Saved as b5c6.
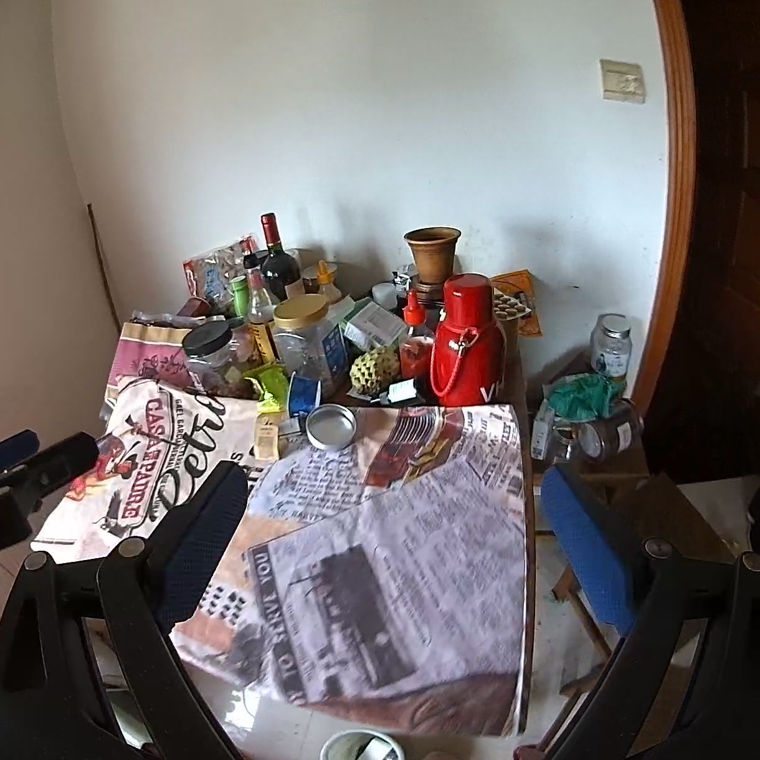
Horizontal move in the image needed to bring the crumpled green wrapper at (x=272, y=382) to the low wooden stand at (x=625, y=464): right.
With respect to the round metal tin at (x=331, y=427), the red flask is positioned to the right in the frame.
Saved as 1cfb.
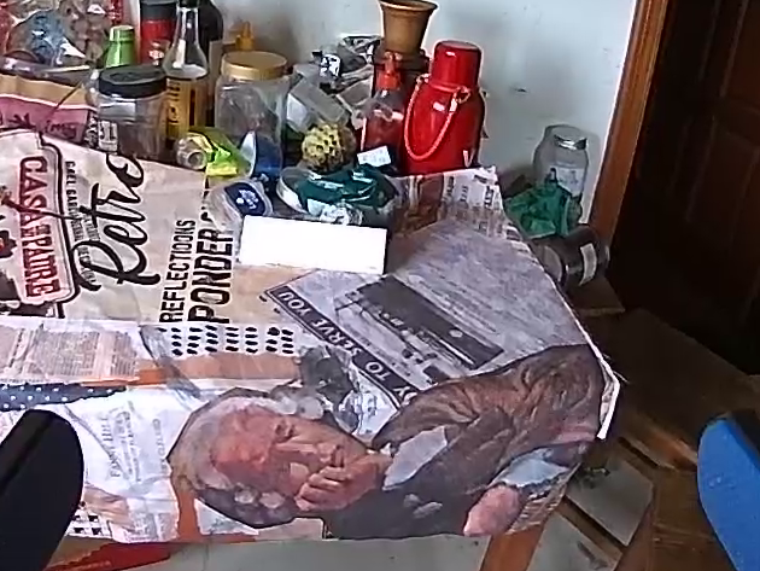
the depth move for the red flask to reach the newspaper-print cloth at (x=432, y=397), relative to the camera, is closer
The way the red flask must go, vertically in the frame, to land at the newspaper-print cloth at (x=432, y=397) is down.
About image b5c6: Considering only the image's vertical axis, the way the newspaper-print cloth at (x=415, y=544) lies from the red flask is down.
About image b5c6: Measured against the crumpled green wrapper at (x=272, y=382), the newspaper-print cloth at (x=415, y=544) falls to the right in the image.
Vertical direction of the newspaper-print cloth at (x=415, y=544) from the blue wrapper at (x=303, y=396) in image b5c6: down
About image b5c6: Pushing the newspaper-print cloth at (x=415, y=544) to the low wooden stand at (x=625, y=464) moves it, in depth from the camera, farther
